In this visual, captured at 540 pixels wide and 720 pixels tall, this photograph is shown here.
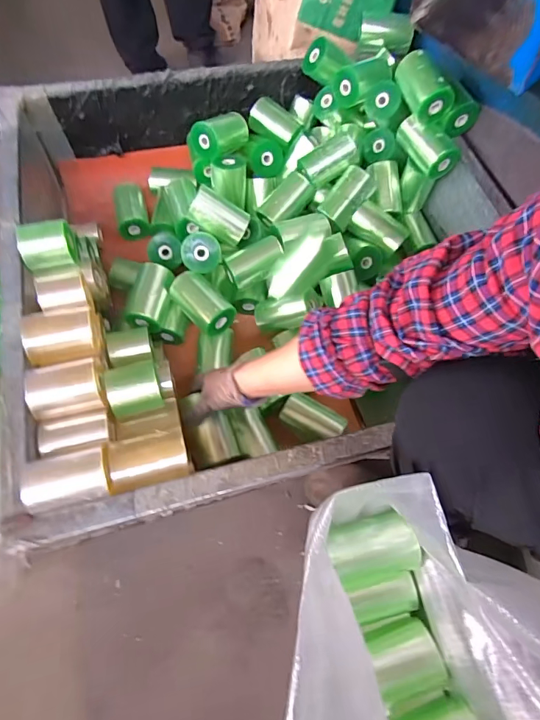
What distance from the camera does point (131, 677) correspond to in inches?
21.04

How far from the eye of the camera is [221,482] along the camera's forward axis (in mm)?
481

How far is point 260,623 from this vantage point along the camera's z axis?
1.873 ft

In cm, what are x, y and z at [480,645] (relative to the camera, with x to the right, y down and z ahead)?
(21.0, 28.4, 41.1)

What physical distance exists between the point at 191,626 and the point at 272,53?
3.860 feet

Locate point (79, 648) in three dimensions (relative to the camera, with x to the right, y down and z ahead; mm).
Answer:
(-255, 384, 551)

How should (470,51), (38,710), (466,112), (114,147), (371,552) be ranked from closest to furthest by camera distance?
(371,552)
(38,710)
(470,51)
(466,112)
(114,147)

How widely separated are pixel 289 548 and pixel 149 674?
0.782 ft

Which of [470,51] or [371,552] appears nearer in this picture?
[371,552]

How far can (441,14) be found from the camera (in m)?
0.671

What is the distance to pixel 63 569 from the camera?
59.9 cm

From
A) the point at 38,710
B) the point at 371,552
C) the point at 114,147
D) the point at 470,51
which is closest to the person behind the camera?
the point at 371,552

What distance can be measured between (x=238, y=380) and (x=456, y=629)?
362mm

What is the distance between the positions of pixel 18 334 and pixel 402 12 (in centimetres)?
94.0

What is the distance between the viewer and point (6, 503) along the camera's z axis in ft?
1.513

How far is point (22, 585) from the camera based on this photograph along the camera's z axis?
0.590 m

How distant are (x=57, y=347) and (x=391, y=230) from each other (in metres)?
0.605

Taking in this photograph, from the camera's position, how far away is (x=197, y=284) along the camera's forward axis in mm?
710

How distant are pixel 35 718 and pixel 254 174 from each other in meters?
0.954

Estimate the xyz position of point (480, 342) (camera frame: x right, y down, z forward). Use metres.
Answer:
(0.153, -0.013, 0.301)

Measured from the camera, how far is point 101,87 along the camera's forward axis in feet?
2.600

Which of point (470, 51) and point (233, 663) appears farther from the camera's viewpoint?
point (470, 51)
